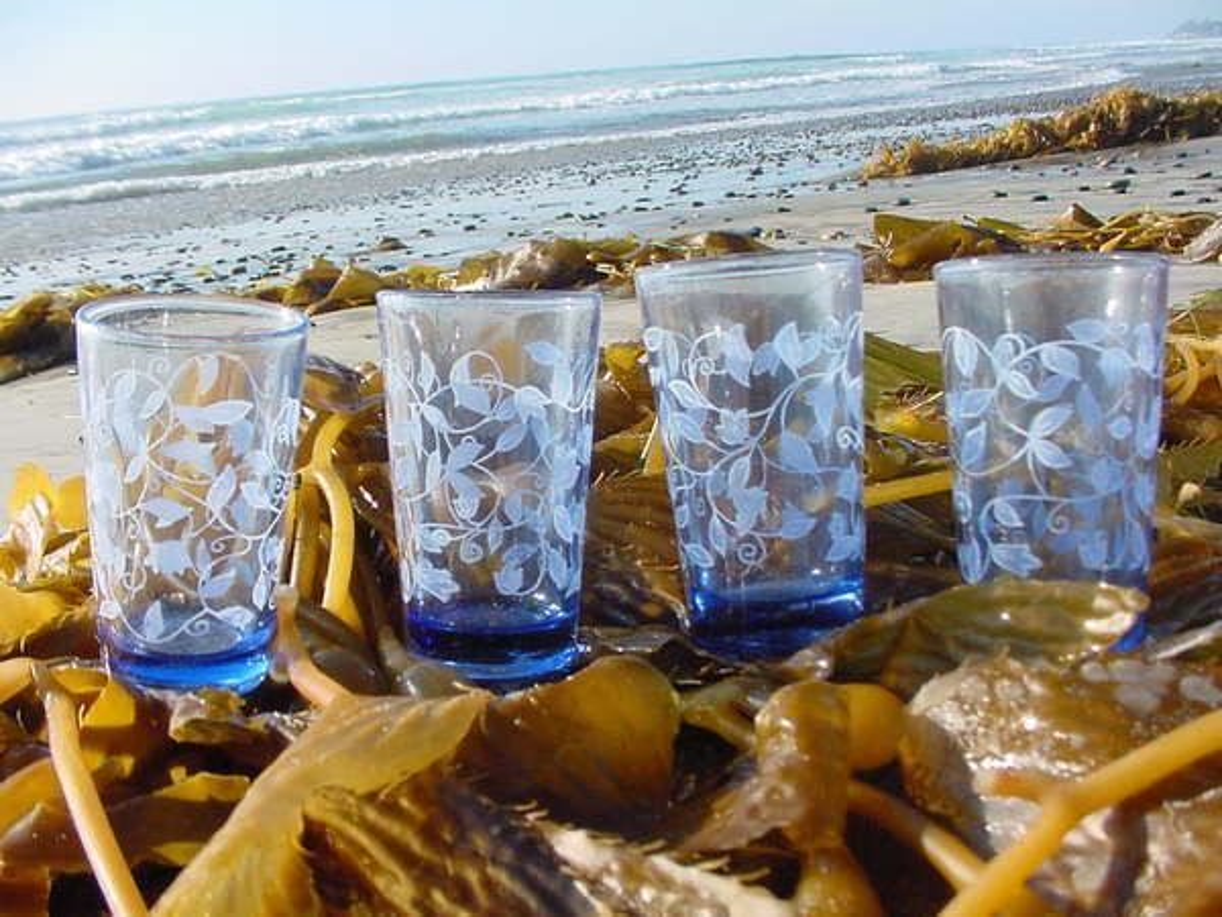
Depth reading at the spot at pixel (776, 775)?
(a) 0.31 metres (b) 0.65 metres
b
How far from the camera would you say the blue glass base at (770, 616) is?
(a) 0.80 metres (b) 1.33 metres
a
How far off is the glass rim at (190, 304) from whoever took this picture?
(a) 0.19 metres (b) 0.85 metres (c) 0.40 metres (d) 0.09 metres
b
The etched glass tumbler at (762, 443) is how far from the blue glass base at (770, 616)?
(a) 0.06 metres (b) 0.04 metres
a
What's the depth to the etched glass tumbler at (762, 443)?
(a) 1.37 metres (b) 0.80 metres (c) 4.01 metres (d) 2.35 metres
b
